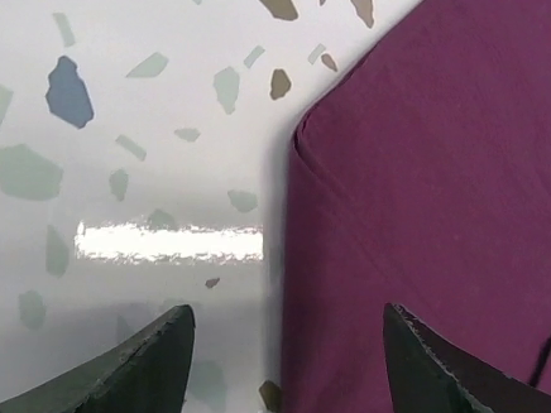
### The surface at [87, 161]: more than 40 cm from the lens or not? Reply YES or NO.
NO.

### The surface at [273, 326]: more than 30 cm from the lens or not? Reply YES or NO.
NO.

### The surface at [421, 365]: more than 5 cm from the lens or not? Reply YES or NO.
YES.

